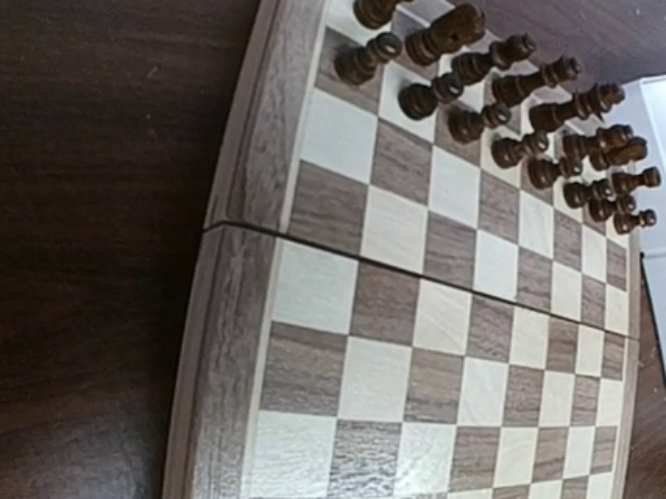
camera-to-spot at pixel 488,421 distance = 8.7 in
nearest pick (the spot at pixel 368,240, the spot at pixel 499,328) = the spot at pixel 368,240
camera depth of the spot at pixel 512,53 = 8.4 in
greater camera distance (the spot at pixel 117,209, the spot at pixel 623,290) = the spot at pixel 623,290
